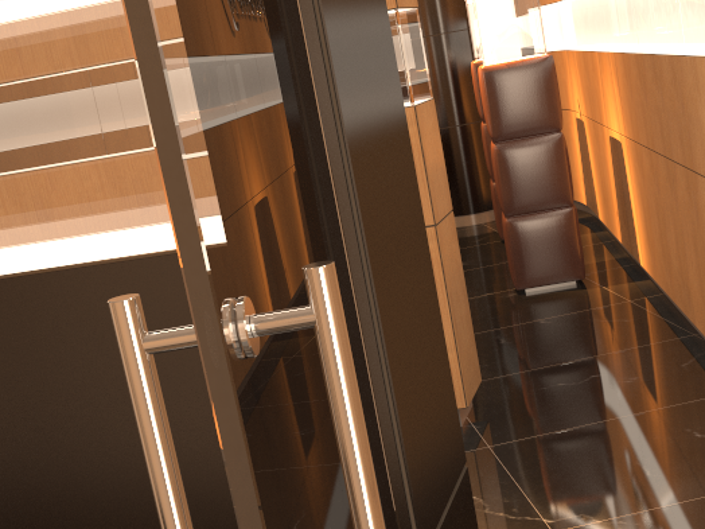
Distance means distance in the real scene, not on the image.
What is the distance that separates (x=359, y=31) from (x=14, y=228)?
60 cm

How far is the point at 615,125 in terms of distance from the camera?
769 cm

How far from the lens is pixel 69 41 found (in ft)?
5.75

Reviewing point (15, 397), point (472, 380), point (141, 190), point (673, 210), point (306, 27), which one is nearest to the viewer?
point (306, 27)

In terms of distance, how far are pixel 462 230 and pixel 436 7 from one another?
2021 millimetres

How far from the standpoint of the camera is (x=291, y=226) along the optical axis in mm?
1234

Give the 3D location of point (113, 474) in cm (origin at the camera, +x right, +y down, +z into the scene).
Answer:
(-37, 33, 188)

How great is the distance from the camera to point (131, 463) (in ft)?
6.14

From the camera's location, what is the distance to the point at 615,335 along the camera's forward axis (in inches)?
251

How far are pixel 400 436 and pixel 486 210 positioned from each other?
9501 millimetres

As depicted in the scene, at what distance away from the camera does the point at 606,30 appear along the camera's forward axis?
745 centimetres

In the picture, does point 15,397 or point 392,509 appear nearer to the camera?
point 392,509

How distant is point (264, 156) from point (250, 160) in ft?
0.25

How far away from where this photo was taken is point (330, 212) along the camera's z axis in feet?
5.23

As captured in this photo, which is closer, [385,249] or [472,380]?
[385,249]

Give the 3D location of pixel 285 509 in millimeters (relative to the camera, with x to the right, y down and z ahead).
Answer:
(-53, 196, 950)

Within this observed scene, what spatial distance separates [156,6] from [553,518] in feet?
11.8

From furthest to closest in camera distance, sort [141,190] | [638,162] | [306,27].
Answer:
[638,162] → [141,190] → [306,27]

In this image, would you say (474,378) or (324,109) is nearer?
(324,109)

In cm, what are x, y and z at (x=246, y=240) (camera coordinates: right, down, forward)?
(-9, -2, 98)

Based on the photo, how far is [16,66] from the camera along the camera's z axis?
1.78 m

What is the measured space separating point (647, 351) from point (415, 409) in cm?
435

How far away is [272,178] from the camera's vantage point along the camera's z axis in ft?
3.83
